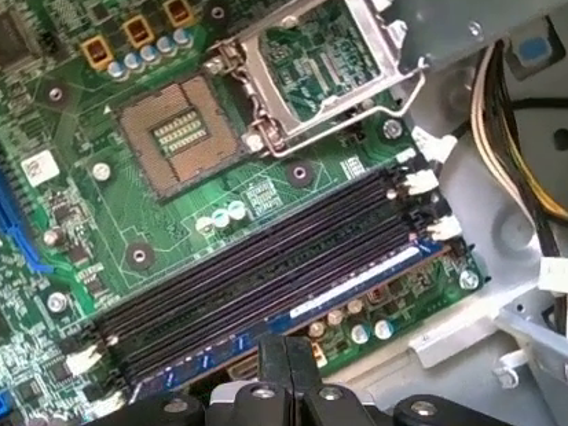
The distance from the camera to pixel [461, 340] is 246 mm.
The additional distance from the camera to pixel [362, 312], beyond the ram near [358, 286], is 34 mm.
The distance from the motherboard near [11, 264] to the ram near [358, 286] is 140 mm.
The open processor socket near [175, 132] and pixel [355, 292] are 96 mm apart.
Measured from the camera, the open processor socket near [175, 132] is 221 mm away.
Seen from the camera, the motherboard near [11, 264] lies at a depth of 218 mm.
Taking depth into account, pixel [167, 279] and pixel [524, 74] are 181 mm apart.
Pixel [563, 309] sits 240 mm from the camera.
